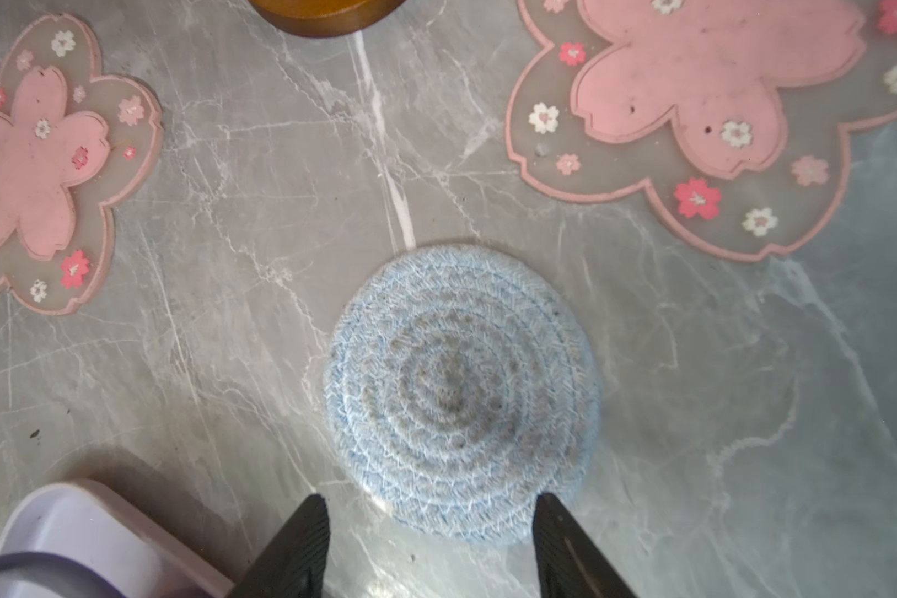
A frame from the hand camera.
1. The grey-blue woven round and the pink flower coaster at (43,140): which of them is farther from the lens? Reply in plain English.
When the grey-blue woven round and the pink flower coaster at (43,140) are compared by camera distance, the farther is the pink flower coaster.
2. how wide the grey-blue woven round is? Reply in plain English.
A grasp on the grey-blue woven round requires a jaw opening of about 10.7 cm.
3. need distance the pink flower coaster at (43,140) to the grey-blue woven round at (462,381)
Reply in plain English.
The direct distance between the pink flower coaster at (43,140) and the grey-blue woven round at (462,381) works out to 25.3 cm.
